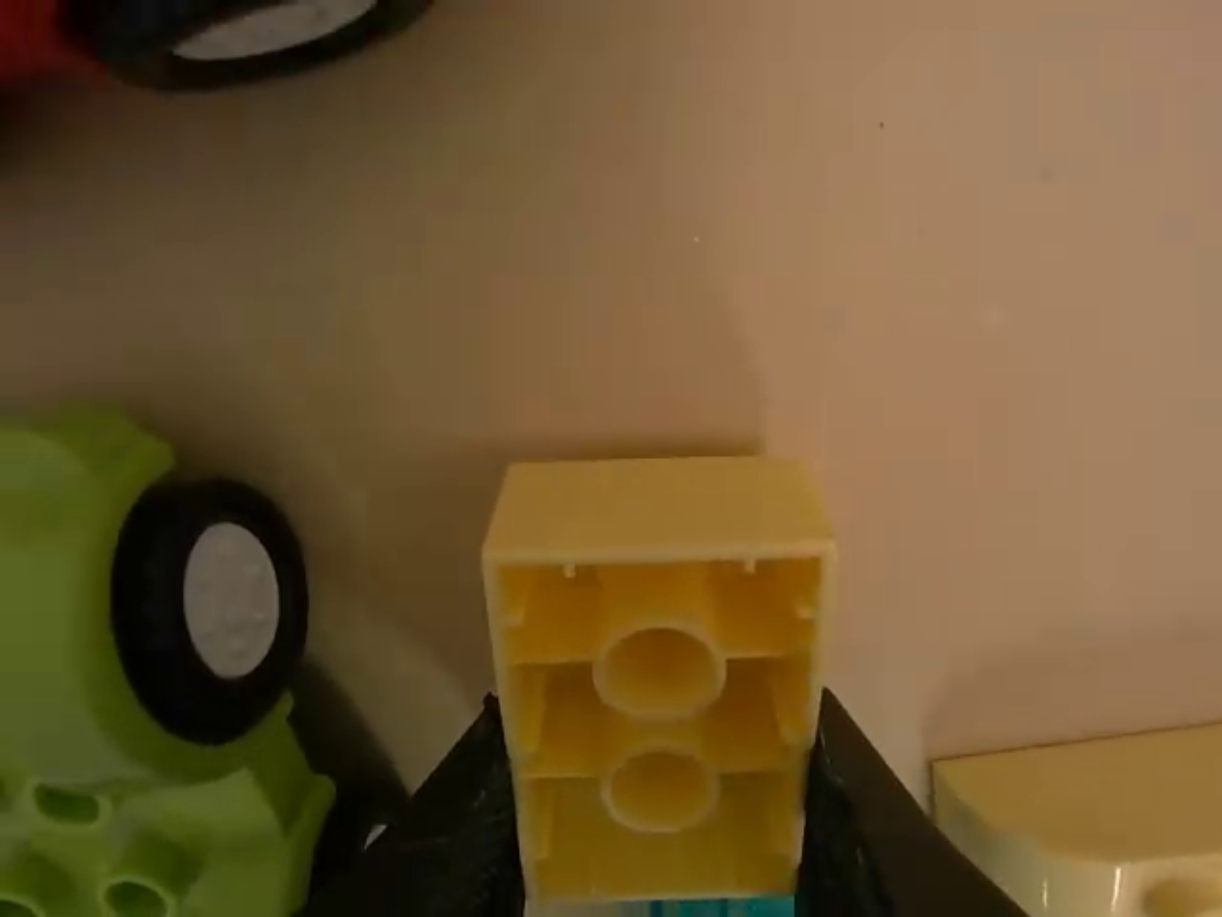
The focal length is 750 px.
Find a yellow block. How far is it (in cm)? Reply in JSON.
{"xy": [659, 505], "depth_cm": 7.7}
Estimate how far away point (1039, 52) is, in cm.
7.3
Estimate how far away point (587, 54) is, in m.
0.073
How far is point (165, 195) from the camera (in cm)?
8.0
